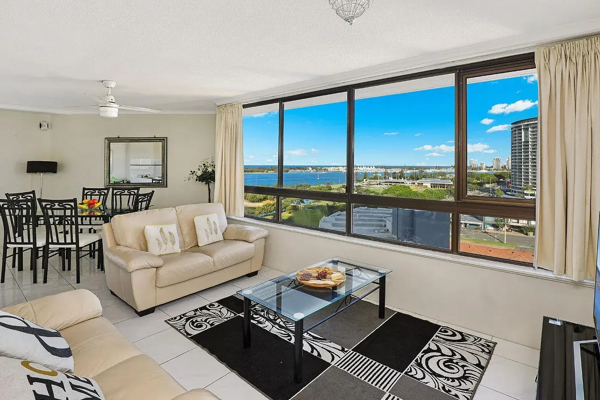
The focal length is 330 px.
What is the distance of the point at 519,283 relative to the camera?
8.97 feet

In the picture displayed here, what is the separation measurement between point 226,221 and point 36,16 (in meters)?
3.15

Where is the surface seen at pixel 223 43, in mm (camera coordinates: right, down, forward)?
(-652, -1336, 2809)

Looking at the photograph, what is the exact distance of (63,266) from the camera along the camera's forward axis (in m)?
4.47

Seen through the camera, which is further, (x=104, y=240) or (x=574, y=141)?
(x=104, y=240)

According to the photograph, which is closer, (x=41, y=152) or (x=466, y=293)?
(x=466, y=293)

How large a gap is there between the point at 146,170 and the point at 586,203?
623 cm

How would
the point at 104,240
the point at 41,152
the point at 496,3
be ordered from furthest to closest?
1. the point at 41,152
2. the point at 104,240
3. the point at 496,3

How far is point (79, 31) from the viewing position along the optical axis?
2.51 m

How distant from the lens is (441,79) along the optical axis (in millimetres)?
3261

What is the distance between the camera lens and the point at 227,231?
4.50 meters

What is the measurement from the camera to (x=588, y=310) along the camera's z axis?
2490 mm

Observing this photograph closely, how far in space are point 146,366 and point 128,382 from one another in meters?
0.14

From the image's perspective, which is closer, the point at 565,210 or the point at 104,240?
the point at 565,210

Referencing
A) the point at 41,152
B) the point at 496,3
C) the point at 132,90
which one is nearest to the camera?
the point at 496,3

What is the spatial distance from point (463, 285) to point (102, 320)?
2936mm

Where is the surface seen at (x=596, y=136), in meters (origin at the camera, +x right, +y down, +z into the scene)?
(2.12, -0.45, 2.38)

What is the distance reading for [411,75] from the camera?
3.40m

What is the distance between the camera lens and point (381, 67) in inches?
135

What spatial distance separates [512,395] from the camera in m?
2.12

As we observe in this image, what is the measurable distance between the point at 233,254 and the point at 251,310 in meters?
1.28

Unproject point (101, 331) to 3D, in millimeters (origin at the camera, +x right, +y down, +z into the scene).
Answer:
(-1236, 814, 2029)

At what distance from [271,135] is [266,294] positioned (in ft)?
9.50
